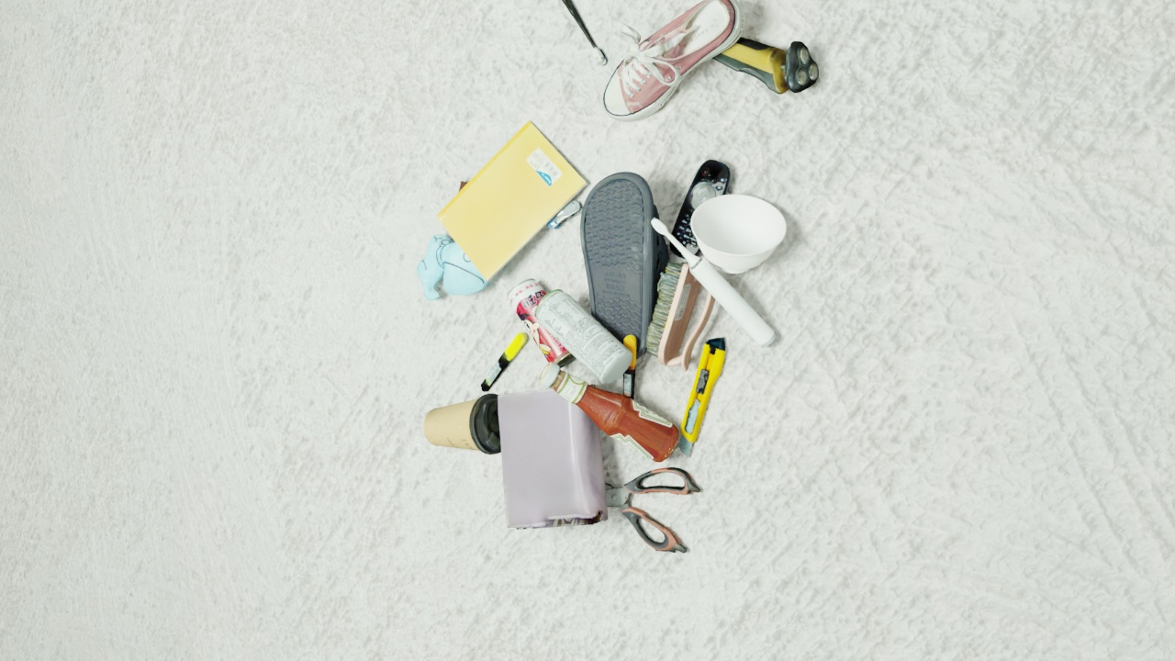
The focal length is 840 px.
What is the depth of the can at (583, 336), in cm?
116.2
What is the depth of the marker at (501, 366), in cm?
130.4
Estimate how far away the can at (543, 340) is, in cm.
123.9
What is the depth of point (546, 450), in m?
1.161
